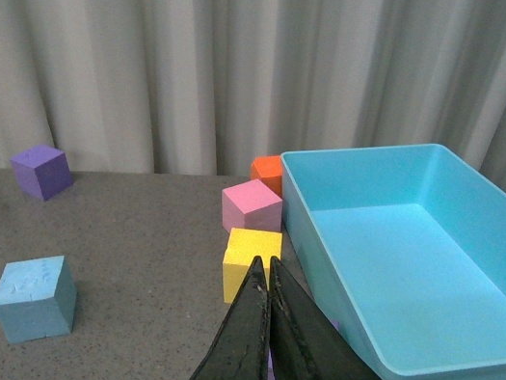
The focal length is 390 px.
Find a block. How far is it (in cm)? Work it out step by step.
Pixel: (34, 301)
Opposite edges: (27, 260), (40, 338)
Size in pixels = √((40 − 27)² + (338 − 260)²) = 79 px
True size ≈ 7.9 cm
Depth = focal length × true size ÷ size in pixels = 390 × 7.9 ÷ 79 = 39.0 cm
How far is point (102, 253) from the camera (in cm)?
50.1
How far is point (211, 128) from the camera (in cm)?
64.0
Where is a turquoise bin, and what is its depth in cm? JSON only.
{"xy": [412, 247], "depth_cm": 50.6}
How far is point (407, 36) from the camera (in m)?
0.596
